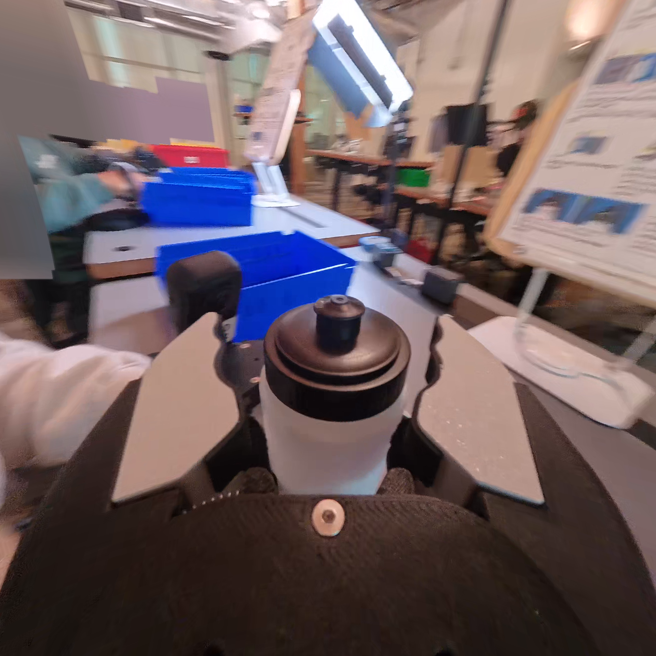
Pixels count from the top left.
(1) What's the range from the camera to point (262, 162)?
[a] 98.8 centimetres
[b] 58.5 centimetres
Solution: a
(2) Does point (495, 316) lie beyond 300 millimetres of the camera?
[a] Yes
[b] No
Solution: a
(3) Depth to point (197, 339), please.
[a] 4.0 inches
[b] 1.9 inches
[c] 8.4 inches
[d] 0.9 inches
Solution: a
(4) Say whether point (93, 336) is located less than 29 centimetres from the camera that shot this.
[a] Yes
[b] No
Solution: b
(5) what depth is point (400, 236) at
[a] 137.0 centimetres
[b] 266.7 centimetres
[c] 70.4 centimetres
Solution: c
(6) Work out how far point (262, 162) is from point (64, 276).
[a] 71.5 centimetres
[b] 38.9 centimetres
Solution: a
